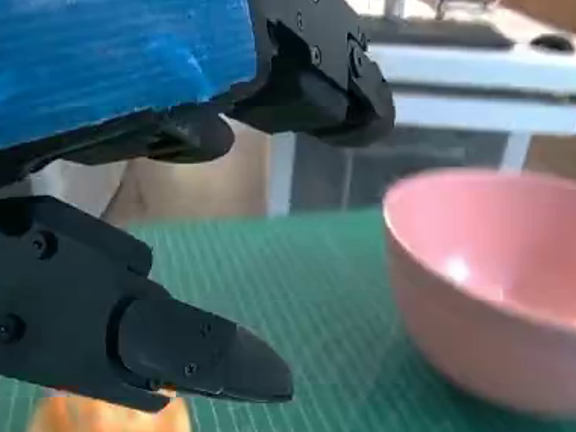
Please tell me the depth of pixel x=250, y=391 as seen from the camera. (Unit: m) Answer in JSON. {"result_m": 0.120}
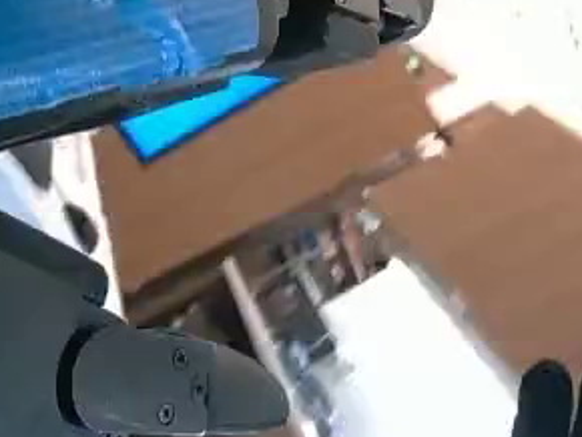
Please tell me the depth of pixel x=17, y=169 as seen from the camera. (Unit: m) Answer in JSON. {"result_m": 1.078}
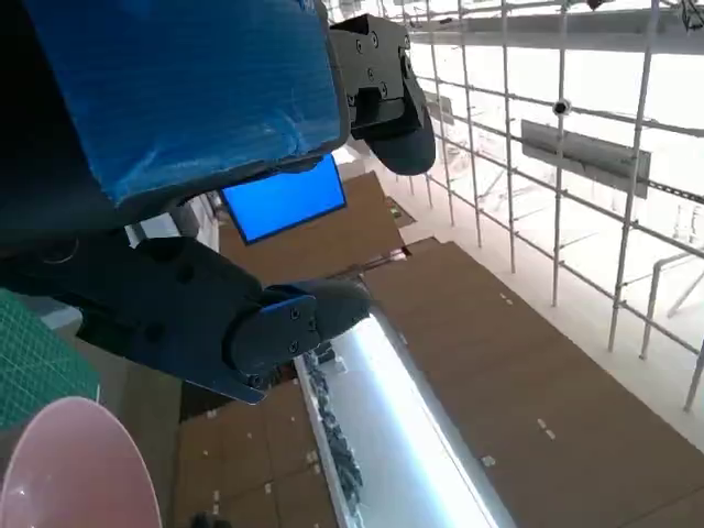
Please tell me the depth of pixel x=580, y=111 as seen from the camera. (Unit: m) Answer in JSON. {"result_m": 2.967}
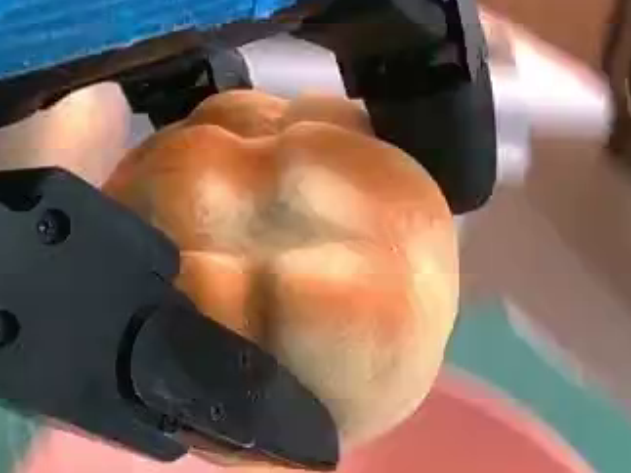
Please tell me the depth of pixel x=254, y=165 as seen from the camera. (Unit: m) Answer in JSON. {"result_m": 0.135}
